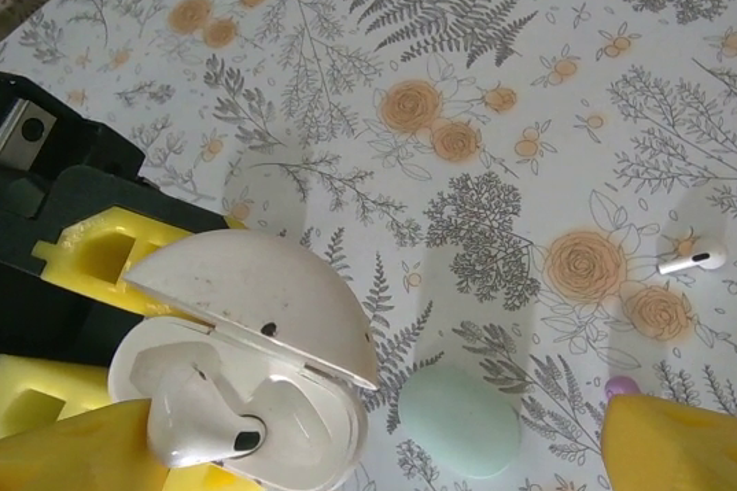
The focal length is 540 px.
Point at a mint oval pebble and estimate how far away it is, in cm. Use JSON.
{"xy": [459, 420], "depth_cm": 24.6}
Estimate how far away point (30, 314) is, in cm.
13.3
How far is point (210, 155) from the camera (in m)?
0.374
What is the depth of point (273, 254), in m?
0.087
